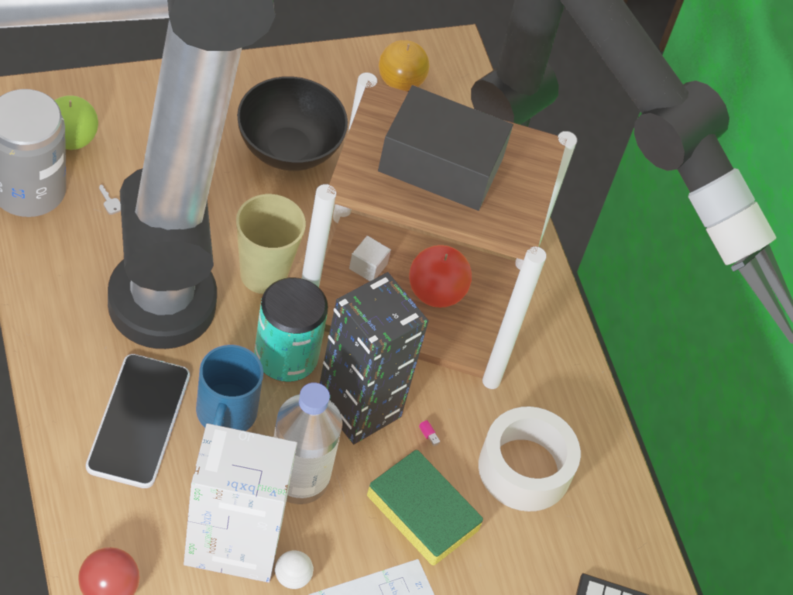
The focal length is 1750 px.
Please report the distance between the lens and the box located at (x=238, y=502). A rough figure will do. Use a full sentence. The photo places the box located at (x=238, y=502) at a depth of 1.7 m.
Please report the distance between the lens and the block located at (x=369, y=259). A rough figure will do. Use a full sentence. The photo places the block located at (x=369, y=259) at a depth of 2.0 m.
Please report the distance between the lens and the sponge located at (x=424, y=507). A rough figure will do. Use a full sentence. The photo places the sponge located at (x=424, y=507) at a depth of 1.9 m.
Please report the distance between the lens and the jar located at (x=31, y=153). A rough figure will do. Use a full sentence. The photo places the jar located at (x=31, y=153) at a depth of 2.0 m.
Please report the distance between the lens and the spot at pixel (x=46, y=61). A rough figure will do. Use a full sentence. The photo places the spot at pixel (x=46, y=61) at a depth of 3.1 m.
